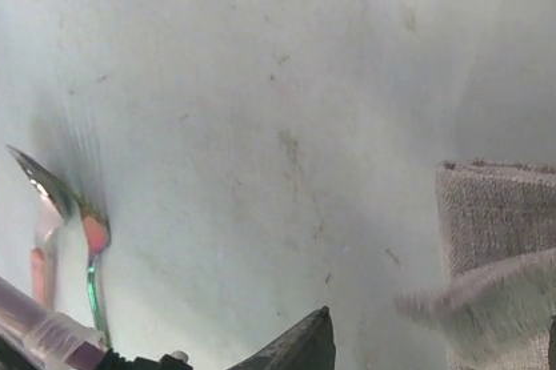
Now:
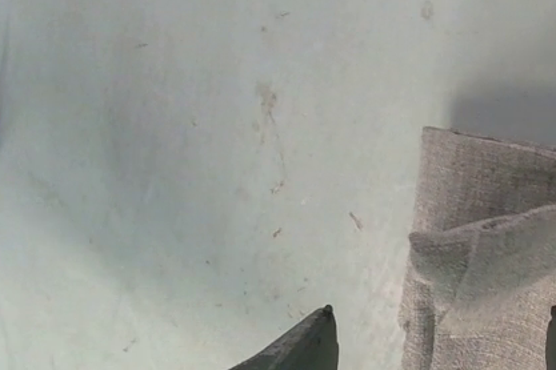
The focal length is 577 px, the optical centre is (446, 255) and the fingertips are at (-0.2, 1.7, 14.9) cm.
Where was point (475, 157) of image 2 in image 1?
[479, 196]
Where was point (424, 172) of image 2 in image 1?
[438, 214]
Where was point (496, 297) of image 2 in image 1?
[527, 338]
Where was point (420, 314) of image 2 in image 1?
[460, 360]
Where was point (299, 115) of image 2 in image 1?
[320, 157]
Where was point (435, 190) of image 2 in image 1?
[450, 234]
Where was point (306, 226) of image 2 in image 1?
[350, 269]
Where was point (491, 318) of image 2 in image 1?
[530, 355]
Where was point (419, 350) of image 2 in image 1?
out of view
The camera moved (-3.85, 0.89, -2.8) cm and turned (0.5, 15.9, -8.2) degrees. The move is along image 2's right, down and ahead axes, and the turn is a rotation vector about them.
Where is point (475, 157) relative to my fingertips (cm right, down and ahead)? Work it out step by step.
Same point in image 1: (479, 196)
Lens distortion: small
With the camera's turn undone = (479, 196) rotated by (-0.5, -15.9, 8.2) degrees = (325, 194)
Disparity in x = 325 - 475 = -150 px
Pixels from centre = 325 - 446 = -121 px
Depth = (focal length * move right - pixels from centre * move ahead) / disparity = (577 * (-3.85) - (-121) * (-2.8)) / (-150) = (-2221.45 - 338.8) / (-150) = -2560.25 / (-150) = 17.1 cm
Right of the camera = (x - centre x) * depth / focal length = (475 - 446) * 17.1 / 577 = 0.9 cm
Down from the camera = (y - centre y) * depth / focal length = (157 - 255) * 17.1 / 577 = -2.9 cm
From the fingertips = (right, down, depth) - fingertips = (0.9, -2.9, 17.1) - (-0.2, 1.7, 14.9) = (1.1, -4.6, 2.2) cm
Between the fingers? no
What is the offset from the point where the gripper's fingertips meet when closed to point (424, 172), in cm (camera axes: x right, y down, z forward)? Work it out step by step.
Same point in image 1: (438, 214)
Lens distortion: small
With the camera's turn undone = (438, 214) rotated by (-0.5, -15.9, 8.2) degrees = (280, 205)
Disparity in x = 280 - 424 = -144 px
Pixels from centre = 280 - 446 = -166 px
Depth = (focal length * move right - pixels from centre * move ahead) / disparity = (577 * (-3.85) - (-166) * (-2.8)) / (-144) = (-2221.45 - 464.8) / (-144) = -2686.25 / (-144) = 18.7 cm
Right of the camera = (x - centre x) * depth / focal length = (424 - 446) * 18.7 / 577 = -0.7 cm
Down from the camera = (y - centre y) * depth / focal length = (172 - 255) * 18.7 / 577 = -2.7 cm
From the fingertips = (right, down, depth) - fingertips = (-0.7, -2.7, 18.7) - (-0.2, 1.7, 14.9) = (-0.5, -4.4, 3.8) cm
Between the fingers? no
